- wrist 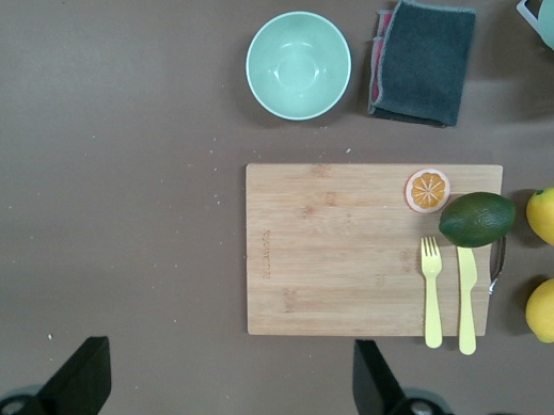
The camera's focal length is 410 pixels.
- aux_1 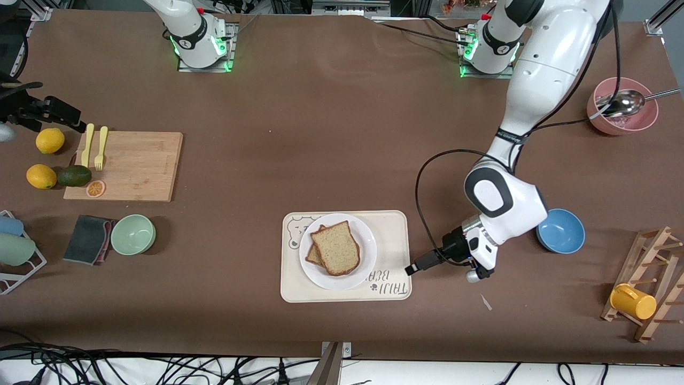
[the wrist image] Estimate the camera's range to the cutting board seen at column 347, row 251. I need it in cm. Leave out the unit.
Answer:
55.3
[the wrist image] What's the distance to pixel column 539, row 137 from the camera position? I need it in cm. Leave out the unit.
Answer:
53.8
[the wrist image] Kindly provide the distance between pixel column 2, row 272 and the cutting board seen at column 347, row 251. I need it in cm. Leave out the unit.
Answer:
48.6
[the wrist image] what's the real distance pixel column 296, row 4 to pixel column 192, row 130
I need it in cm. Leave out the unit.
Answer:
20.4
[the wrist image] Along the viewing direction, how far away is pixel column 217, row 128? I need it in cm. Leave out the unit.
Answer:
53.5
